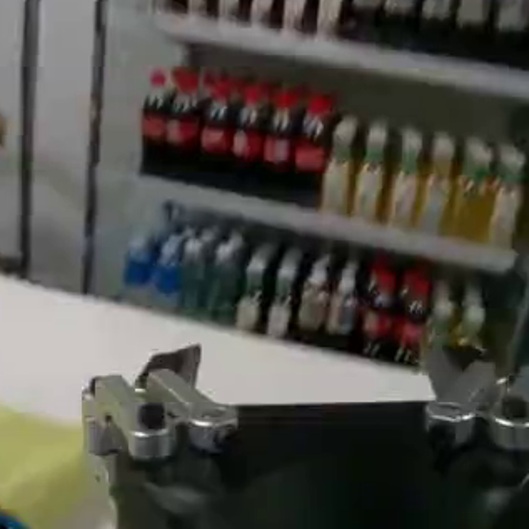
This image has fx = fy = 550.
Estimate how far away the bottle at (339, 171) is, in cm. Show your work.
True size ≈ 20.8 cm
Edge pixels: (335, 212), (345, 117)
Size in pixels = √((345 - 335)² + (212 - 117)²) = 96 px
Distance = focal length · true size / size in pixels = 550 · 20.8 / 96 = 119.2 cm
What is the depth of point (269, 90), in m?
1.325
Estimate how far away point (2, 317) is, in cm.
47.4
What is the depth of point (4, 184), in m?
2.003
